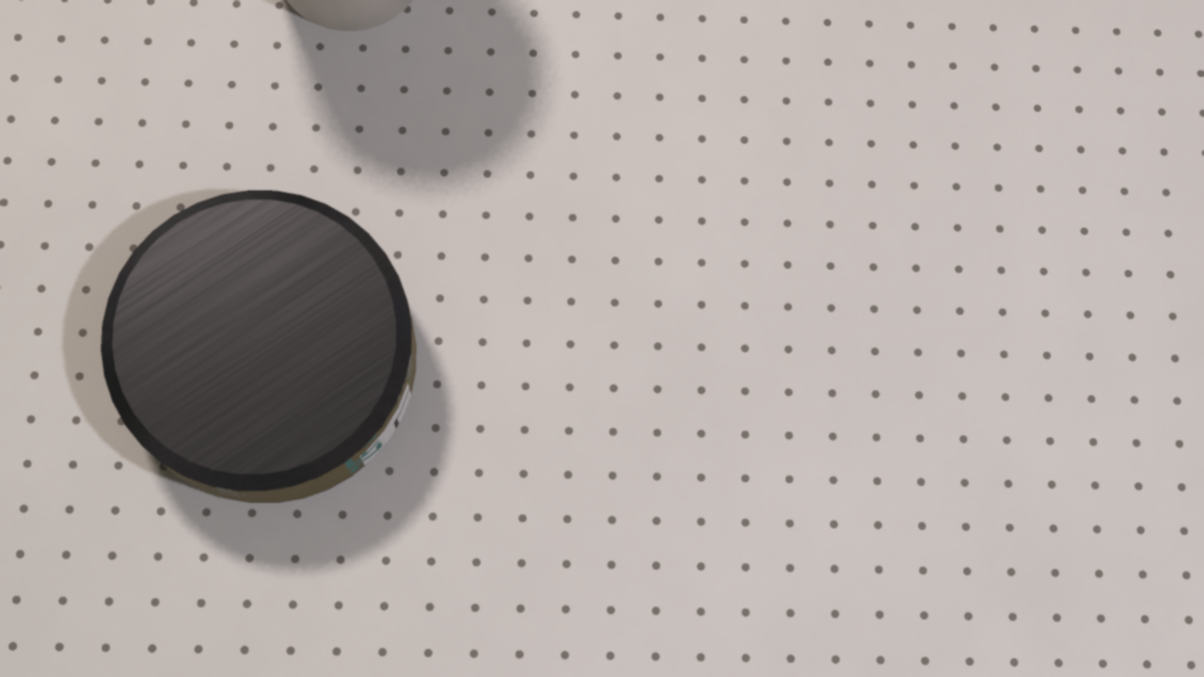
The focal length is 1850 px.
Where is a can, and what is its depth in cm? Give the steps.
Location: (260, 346)
Endpoints: (209, 198), (308, 495)
Span in pixels = sqrt((308 - 209)^2 + (495 - 198)^2) = 313 px
Physical span ≈ 8.7 cm
Distance = focal length * physical span / span in pixels = 1850 * 8.7 / 313 = 51.4 cm
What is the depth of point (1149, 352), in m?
0.554
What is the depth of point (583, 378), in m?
0.544
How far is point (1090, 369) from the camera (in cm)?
55.2
